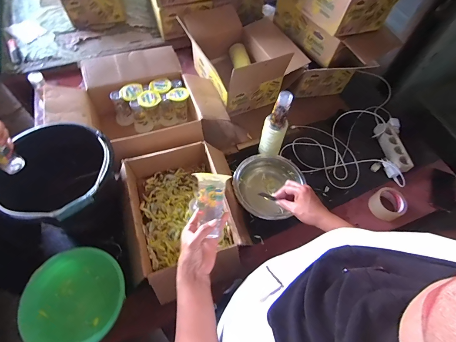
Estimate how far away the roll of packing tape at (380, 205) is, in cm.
86.3
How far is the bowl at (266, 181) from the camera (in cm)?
85.3
